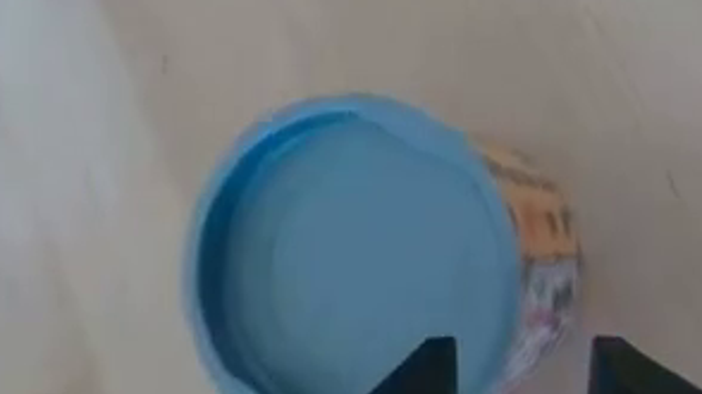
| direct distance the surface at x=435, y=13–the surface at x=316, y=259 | 3.1 in |
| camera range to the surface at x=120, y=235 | 9.1 in |
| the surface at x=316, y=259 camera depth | 5.5 in |
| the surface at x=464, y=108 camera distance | 7.2 in |
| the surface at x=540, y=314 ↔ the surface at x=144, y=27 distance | 5.8 in |
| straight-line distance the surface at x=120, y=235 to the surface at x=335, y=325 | 4.5 in |
